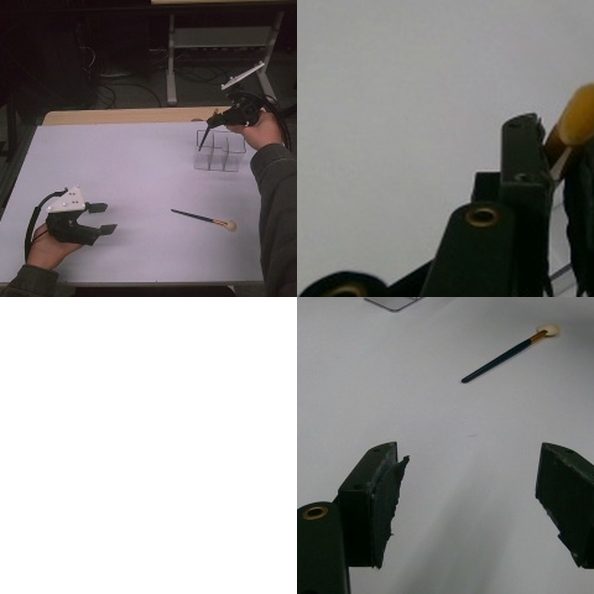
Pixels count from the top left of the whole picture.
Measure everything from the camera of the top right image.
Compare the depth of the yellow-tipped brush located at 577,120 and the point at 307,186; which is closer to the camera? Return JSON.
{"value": "yellow-tipped brush located at 577,120"}

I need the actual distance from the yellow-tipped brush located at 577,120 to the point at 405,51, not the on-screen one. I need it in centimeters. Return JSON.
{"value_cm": 27.0}

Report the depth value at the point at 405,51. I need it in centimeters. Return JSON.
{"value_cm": 33.3}

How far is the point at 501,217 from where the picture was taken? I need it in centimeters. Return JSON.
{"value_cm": 7.1}

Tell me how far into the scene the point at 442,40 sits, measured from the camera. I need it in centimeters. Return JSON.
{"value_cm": 32.8}

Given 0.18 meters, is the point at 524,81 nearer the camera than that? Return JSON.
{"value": false}

